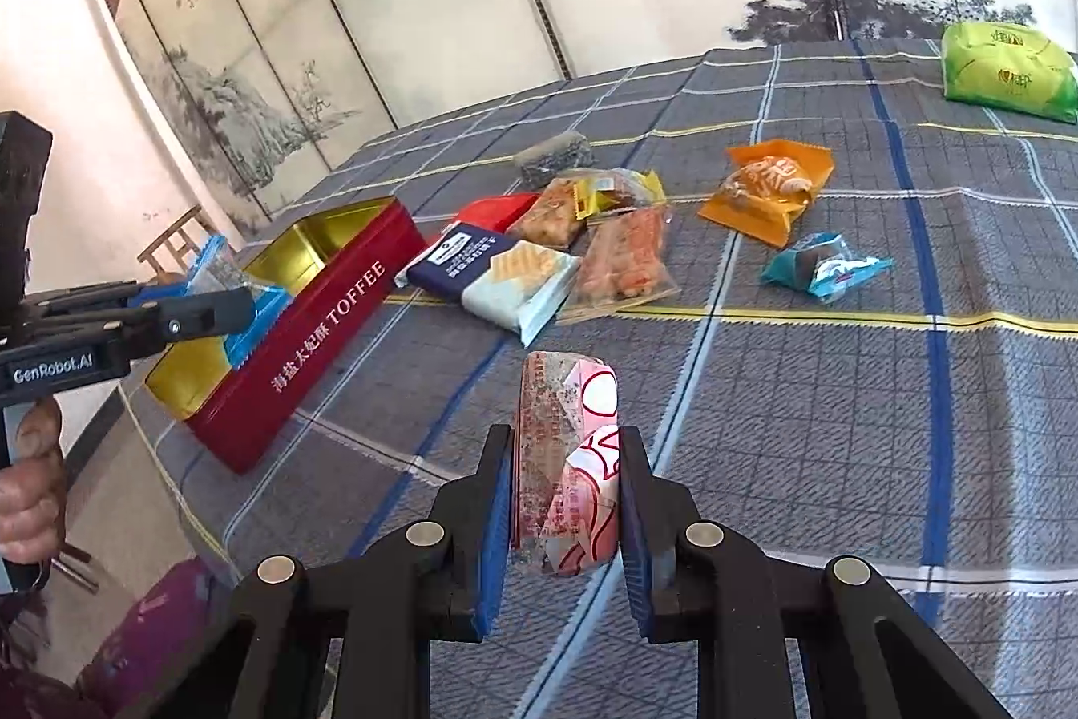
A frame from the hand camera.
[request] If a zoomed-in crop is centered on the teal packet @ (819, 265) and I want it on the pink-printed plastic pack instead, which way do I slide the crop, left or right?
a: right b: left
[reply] b: left
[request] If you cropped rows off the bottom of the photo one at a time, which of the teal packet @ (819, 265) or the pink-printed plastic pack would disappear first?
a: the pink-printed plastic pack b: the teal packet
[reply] a: the pink-printed plastic pack
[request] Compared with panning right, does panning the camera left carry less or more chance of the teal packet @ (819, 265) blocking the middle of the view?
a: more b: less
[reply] b: less
